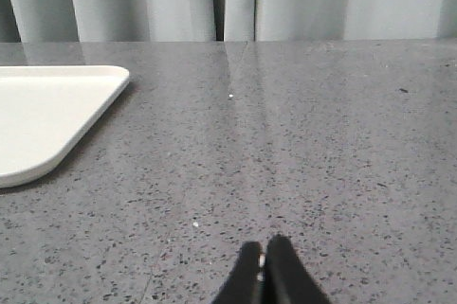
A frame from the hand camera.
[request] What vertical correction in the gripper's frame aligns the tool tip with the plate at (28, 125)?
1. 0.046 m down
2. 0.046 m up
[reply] 1.
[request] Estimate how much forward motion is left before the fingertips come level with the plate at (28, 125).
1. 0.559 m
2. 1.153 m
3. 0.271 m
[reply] 3.
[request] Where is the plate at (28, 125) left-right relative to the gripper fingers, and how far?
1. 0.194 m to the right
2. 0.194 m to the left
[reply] 2.
